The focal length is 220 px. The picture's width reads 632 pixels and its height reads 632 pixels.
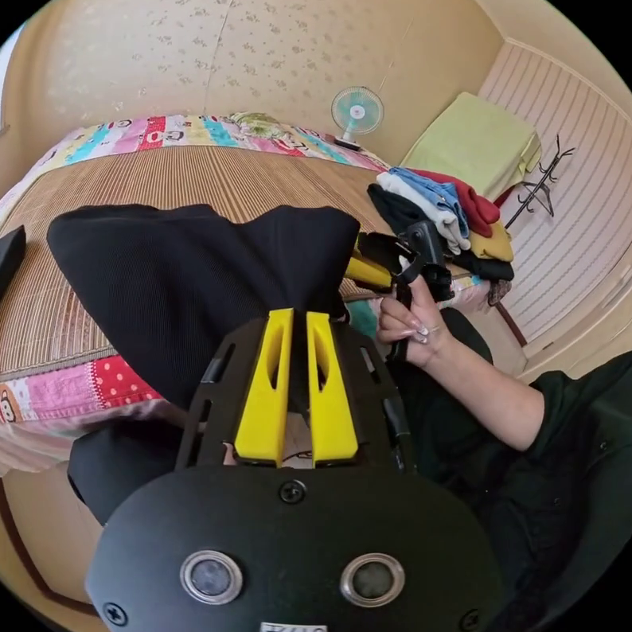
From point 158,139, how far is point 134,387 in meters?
1.083

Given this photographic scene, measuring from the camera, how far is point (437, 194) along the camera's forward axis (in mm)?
588

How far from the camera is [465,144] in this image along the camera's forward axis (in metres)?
1.471

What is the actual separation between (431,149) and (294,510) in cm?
267.8

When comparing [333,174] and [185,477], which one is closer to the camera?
[185,477]

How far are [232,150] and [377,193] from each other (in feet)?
2.046

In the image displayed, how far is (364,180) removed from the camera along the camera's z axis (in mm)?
969

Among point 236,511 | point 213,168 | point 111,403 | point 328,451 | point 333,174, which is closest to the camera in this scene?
point 236,511

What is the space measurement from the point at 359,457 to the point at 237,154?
1.005m

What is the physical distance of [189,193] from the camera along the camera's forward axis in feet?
1.547

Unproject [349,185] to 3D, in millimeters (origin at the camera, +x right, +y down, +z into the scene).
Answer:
(144, -547, 849)

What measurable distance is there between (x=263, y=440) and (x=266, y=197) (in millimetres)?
636

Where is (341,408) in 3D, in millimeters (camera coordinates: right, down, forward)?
(9, 32, 74)

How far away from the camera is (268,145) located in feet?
3.038

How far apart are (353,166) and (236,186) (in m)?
0.815

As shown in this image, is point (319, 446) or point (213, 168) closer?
point (319, 446)

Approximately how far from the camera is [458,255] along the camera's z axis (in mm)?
726

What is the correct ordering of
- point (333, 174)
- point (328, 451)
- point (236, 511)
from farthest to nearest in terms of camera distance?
1. point (333, 174)
2. point (328, 451)
3. point (236, 511)

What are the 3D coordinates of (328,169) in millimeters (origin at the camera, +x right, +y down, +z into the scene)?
(64, -664, 903)

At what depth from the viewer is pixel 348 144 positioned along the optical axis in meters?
1.389

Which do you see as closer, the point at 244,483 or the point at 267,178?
the point at 244,483

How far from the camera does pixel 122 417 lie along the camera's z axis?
0.223 meters

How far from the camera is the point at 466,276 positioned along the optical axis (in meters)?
0.726
